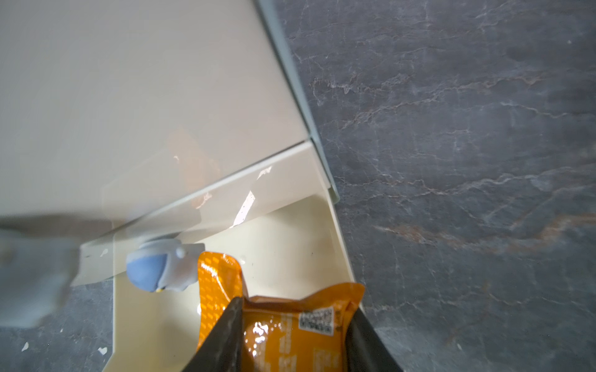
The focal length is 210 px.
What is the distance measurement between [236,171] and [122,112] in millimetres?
33

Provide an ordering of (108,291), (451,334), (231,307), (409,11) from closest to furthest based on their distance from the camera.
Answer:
(231,307)
(451,334)
(409,11)
(108,291)

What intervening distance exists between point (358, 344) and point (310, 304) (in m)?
0.019

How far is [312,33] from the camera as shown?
21.3cm

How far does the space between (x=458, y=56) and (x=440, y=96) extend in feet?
0.115

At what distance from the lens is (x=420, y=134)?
15.9cm

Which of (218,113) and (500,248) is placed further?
(500,248)

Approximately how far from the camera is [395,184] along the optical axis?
156 millimetres

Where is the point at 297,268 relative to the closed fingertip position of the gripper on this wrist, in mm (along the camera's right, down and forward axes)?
(4, 8, 63)

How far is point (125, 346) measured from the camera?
0.146 metres

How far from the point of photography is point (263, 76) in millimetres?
37

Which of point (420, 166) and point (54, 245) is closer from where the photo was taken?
point (54, 245)

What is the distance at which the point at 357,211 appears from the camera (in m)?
0.159

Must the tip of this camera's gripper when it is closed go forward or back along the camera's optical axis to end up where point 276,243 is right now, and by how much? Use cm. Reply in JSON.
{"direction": "forward", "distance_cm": 7.0}

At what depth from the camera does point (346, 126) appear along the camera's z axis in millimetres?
178

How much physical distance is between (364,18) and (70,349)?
0.419 meters

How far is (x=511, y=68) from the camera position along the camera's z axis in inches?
5.98

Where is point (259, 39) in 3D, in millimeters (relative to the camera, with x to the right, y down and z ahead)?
(-5, -21, 32)

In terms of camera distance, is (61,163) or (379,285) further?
(379,285)

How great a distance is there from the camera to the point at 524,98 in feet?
0.476

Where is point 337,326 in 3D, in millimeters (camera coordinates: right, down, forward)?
(16, 46, 72)

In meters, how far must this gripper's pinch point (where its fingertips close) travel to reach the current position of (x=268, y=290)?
0.072

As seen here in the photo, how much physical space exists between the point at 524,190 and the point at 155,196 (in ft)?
0.665

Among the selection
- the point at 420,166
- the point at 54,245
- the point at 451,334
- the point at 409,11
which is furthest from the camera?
the point at 409,11

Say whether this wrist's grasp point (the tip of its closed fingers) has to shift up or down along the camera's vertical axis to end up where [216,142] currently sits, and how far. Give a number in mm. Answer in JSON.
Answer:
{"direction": "up", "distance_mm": 60}

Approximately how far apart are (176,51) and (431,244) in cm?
16.6

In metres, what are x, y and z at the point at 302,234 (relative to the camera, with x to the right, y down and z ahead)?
(0.008, 0.036, 0.163)
